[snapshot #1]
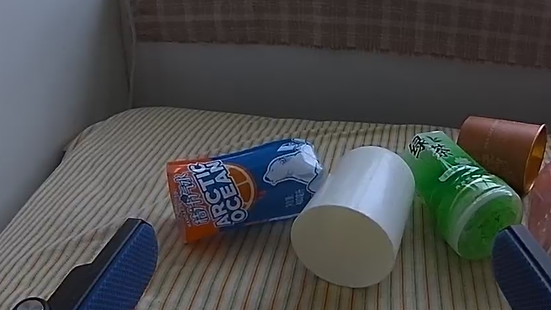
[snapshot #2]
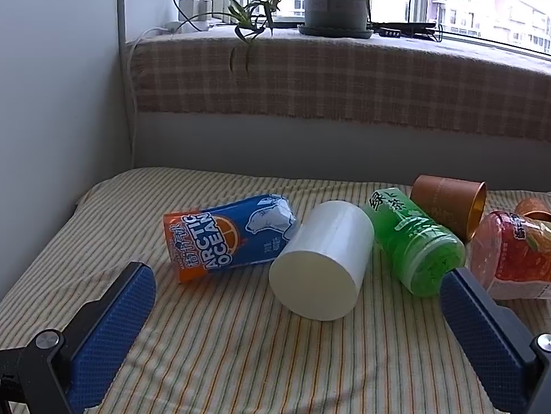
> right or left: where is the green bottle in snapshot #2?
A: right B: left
A
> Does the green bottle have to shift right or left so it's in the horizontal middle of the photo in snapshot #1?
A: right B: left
B
